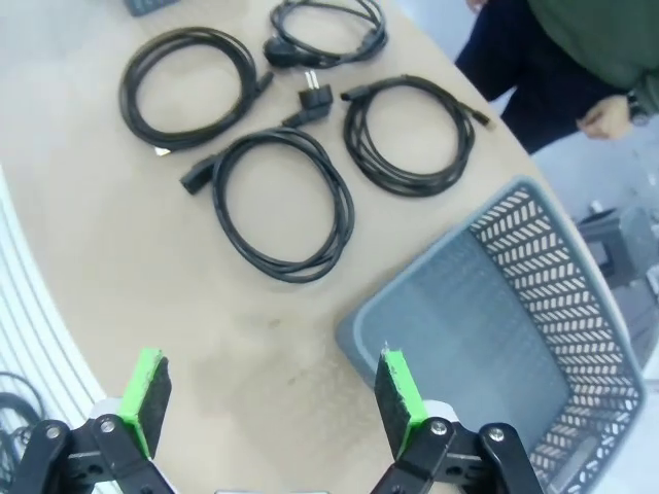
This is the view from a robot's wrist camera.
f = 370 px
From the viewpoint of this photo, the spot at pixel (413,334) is 15.0 inches away.
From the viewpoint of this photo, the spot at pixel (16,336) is 12.3 inches away.
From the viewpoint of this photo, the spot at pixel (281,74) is 16.5 inches away.
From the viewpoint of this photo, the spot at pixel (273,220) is 15.0 inches away.
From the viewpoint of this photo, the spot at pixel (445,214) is 16.5 inches away.
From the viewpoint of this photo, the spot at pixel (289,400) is 13.7 inches away.
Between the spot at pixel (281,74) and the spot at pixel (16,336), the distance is 17.5 inches.
